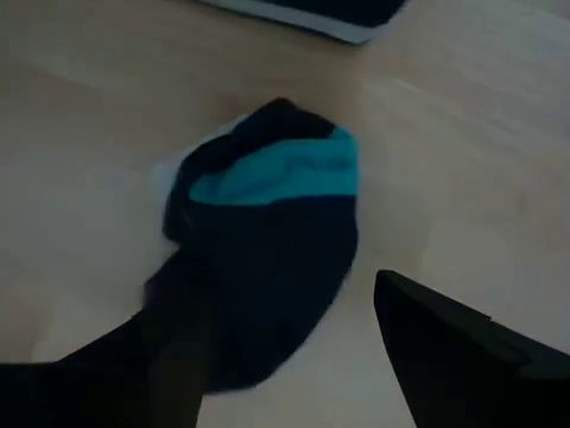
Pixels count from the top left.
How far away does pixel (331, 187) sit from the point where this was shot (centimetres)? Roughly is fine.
14

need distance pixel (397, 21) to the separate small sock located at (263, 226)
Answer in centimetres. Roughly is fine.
10

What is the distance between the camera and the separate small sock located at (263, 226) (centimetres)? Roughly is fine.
13

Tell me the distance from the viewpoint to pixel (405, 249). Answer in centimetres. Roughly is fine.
16

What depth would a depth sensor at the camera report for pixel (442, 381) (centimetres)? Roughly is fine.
7

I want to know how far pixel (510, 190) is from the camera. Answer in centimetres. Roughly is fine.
16

